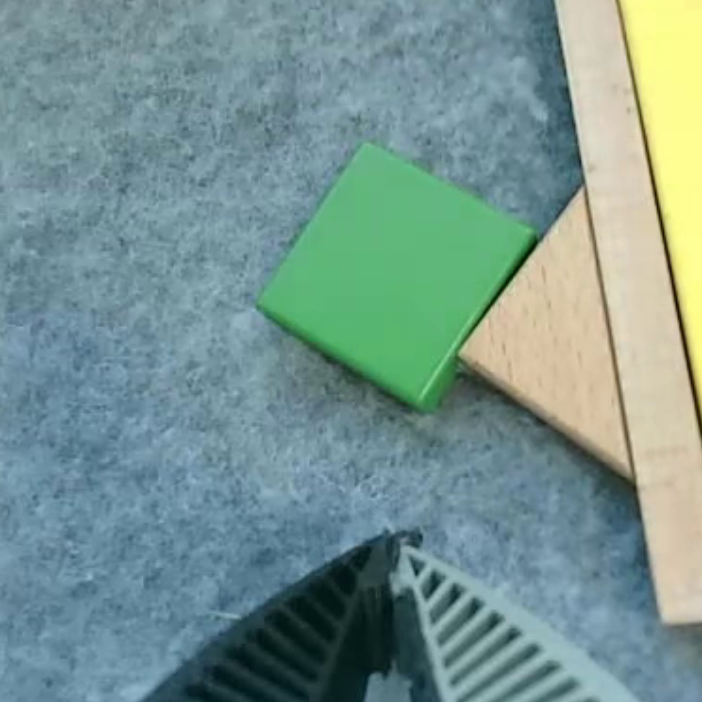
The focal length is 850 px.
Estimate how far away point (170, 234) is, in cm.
16.7
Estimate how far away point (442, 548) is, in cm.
14.1
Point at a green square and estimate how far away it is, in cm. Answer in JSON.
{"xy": [401, 261], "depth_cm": 14.1}
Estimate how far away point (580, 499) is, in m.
0.137
